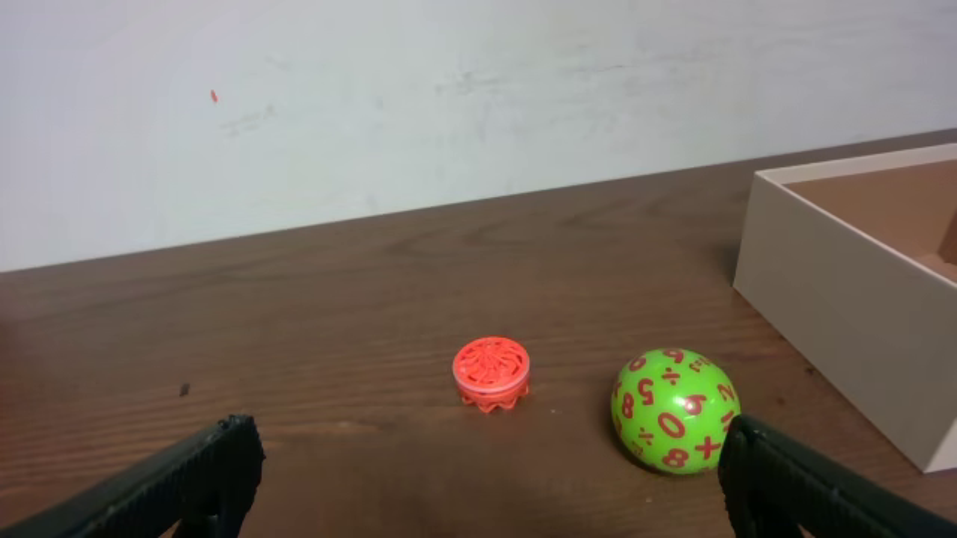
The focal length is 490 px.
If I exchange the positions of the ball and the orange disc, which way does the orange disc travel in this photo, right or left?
right
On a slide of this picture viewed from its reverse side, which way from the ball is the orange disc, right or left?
right
